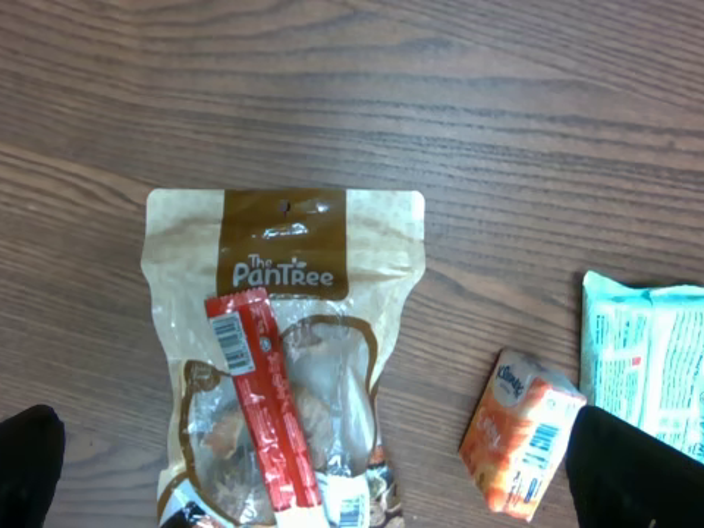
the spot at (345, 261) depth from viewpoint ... 260 mm
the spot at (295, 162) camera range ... 267 mm
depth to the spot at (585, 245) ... 291 mm
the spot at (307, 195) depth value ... 268 mm
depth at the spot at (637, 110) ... 281 mm
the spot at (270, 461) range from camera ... 256 mm
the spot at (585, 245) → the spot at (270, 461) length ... 218 mm
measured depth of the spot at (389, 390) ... 294 mm
